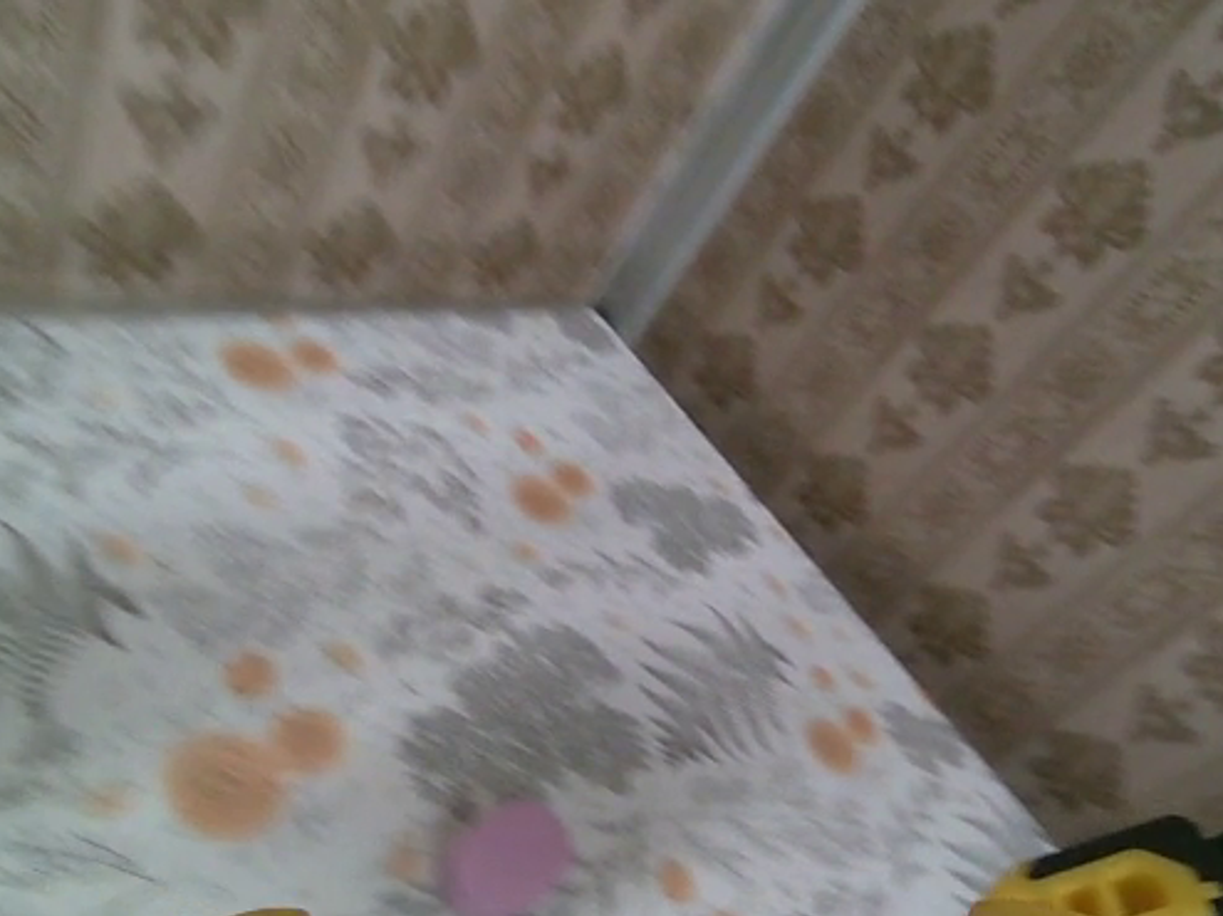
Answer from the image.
<question>Tell me which of the pink case and the corner post is more distant from the lens. Reply in plain English.</question>
<answer>the corner post</answer>
<question>What width must the gripper clear to close on the pink case? Reply in plain English.</question>
<answer>Around 4.3 centimetres across.</answer>
<question>What would the pink case measure tip to tip? Reply in plain English.</question>
<answer>It comes to about 6.1 centimetres.</answer>
